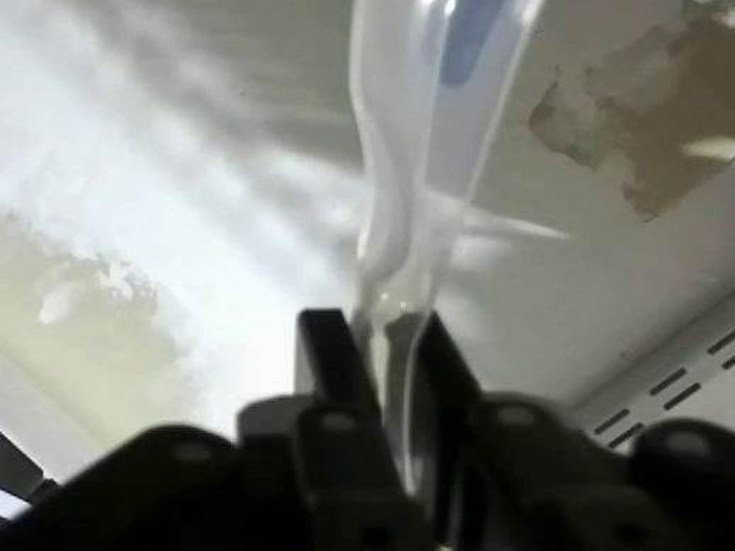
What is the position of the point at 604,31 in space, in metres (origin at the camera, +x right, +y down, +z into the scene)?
(0.100, -0.105, 0.469)

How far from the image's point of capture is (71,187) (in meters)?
0.491

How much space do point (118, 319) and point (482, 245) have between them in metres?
0.184

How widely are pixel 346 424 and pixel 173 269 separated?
392mm

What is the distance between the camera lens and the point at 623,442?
533 mm

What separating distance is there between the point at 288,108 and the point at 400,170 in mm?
329

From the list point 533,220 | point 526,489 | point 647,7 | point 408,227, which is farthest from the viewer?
point 533,220

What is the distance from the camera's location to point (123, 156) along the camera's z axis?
19.12 inches

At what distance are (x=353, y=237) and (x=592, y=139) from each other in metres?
0.116

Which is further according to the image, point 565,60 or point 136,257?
point 136,257

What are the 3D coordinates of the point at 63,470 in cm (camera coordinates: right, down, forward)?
(-14.3, 9.3, 47.6)

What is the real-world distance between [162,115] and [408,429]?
0.353 metres

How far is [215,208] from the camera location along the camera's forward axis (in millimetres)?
497

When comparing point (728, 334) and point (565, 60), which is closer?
point (565, 60)

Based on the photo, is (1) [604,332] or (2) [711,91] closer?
(2) [711,91]

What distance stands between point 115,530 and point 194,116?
0.393 metres

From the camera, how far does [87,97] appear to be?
474 millimetres

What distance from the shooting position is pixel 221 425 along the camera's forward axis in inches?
21.45

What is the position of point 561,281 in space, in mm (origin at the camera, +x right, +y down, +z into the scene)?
(89, 2, 513)

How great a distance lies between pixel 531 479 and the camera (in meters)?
0.119

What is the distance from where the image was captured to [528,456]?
126 millimetres

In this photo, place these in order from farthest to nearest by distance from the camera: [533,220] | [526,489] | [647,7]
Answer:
[533,220], [647,7], [526,489]

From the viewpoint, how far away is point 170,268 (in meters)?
0.509
